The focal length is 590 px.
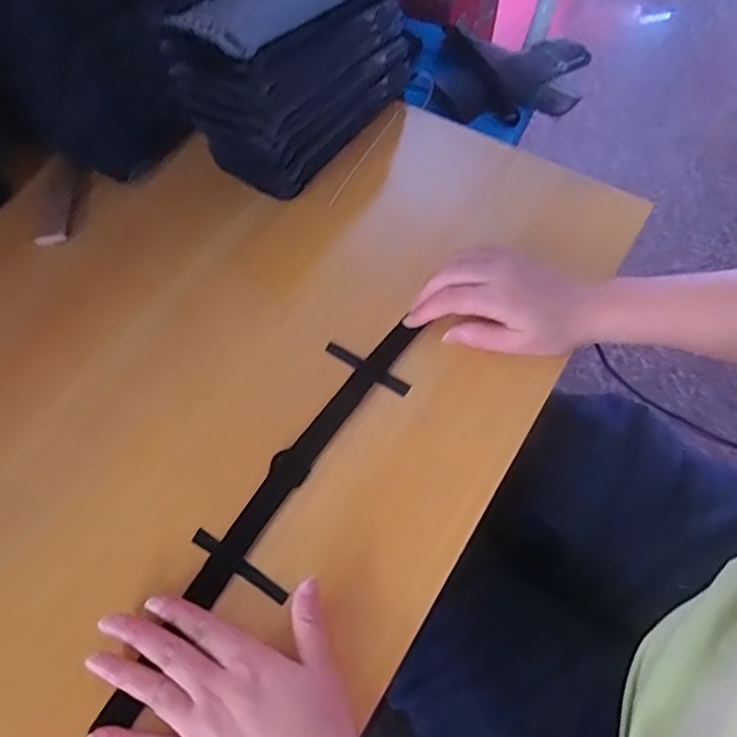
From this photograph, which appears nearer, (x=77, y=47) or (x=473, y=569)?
(x=473, y=569)

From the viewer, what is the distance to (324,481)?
1.291 ft

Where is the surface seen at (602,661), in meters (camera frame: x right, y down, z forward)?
(0.161, 0.202, 0.404)

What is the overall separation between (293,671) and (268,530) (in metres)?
0.089

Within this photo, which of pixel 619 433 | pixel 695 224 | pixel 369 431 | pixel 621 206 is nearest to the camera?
pixel 369 431

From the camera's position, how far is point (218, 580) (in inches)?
14.32

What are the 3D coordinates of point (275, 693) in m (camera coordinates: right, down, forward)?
(-0.049, 0.169, 0.306)

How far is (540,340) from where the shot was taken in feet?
1.396

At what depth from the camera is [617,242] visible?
569mm

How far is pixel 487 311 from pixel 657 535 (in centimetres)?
20.7

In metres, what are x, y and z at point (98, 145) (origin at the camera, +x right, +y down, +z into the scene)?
(-0.241, -0.199, 0.523)

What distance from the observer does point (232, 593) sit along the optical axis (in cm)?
36.0

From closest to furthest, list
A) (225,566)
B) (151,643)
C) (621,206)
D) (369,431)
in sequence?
(151,643), (225,566), (369,431), (621,206)

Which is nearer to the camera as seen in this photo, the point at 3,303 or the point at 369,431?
the point at 369,431

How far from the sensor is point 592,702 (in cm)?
39.1

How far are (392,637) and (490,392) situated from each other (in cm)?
18.2

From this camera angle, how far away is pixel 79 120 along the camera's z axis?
19.95 inches

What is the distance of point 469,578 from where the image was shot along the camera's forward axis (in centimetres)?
42.7

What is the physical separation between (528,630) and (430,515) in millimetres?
116

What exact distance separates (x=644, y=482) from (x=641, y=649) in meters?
0.116

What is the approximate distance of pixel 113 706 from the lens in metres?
0.332

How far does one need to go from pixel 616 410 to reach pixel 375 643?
0.886 feet

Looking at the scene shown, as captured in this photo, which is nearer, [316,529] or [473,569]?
[316,529]
